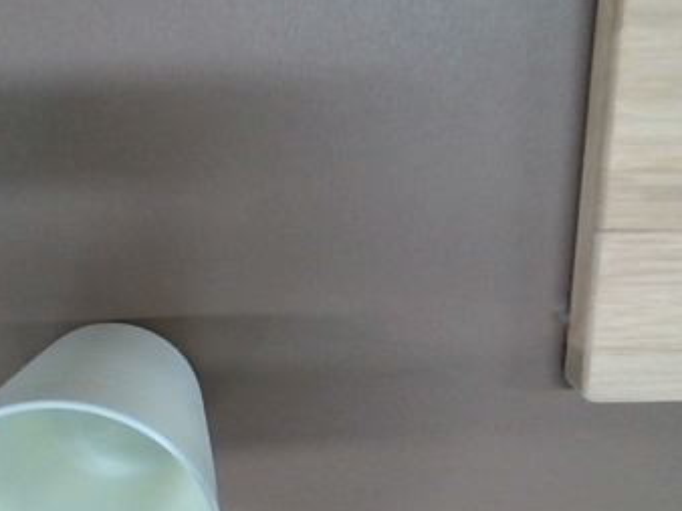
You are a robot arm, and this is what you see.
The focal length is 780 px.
| the spot at [168, 205] depth from viewpoint | 235 mm. |
| the spot at [81, 27] depth (from camera) | 219 mm. |
| estimated depth of the spot at [132, 213] | 234 mm. |
| Euclidean distance the spot at [233, 196] to the spot at [132, 213] | 31 mm. |
| viewer distance to the spot at [79, 489] | 238 mm. |
